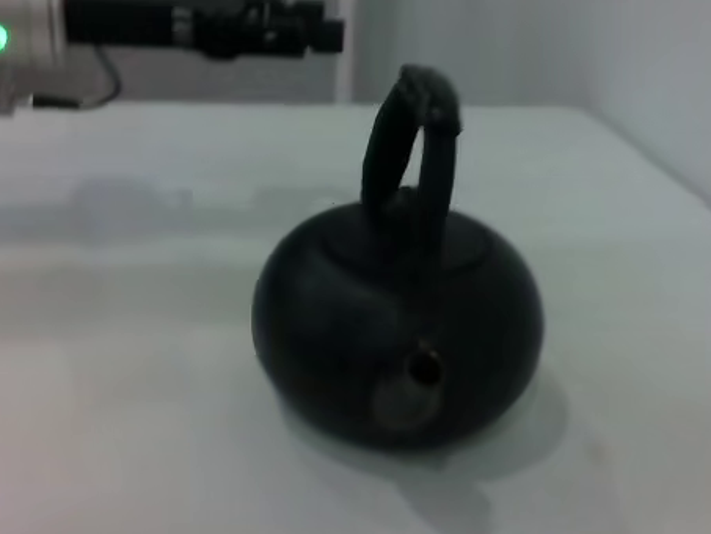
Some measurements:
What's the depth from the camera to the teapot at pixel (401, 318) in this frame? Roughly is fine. 37 centimetres.
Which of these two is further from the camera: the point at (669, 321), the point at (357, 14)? The point at (357, 14).
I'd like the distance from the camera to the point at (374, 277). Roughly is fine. 38 centimetres.
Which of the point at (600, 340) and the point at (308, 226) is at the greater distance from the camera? The point at (600, 340).
